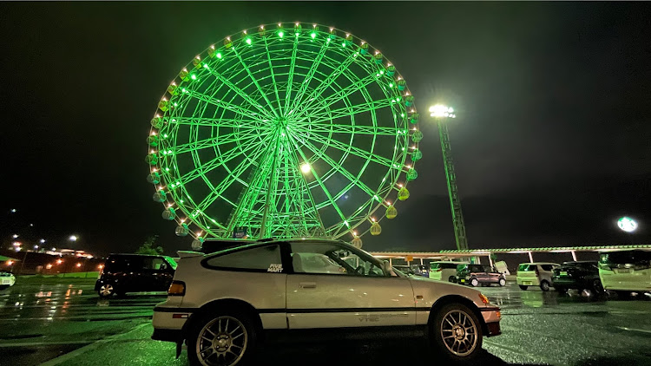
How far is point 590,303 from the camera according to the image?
947cm

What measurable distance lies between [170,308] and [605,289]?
47.2ft

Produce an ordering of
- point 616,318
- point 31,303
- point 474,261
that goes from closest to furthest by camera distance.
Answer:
1. point 616,318
2. point 31,303
3. point 474,261

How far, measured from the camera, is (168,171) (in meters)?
18.5

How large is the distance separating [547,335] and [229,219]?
17.1 metres

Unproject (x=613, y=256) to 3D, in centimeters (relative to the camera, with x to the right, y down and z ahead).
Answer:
(1022, 260, 1125)

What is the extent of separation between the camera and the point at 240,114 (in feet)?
60.9

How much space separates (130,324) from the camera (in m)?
6.11

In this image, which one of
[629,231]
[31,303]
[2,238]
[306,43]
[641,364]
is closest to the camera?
[641,364]

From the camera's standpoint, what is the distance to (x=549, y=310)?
7.96m

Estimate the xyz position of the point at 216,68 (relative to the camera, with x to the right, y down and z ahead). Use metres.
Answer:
(-6.28, -6.58, 18.27)

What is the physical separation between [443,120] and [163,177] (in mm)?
37329

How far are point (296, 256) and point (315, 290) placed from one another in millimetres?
525

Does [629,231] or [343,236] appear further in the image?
[629,231]

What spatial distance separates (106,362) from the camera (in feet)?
12.1

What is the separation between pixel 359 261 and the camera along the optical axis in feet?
16.2

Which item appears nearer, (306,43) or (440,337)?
(440,337)

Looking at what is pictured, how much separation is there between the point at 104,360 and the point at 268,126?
15565 millimetres

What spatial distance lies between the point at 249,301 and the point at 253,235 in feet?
73.4

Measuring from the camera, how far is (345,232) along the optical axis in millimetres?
19438

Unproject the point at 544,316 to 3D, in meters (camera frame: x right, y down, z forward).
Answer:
(4.70, 2.87, 6.79)

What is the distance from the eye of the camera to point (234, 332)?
3.48 metres

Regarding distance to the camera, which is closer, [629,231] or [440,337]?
[440,337]
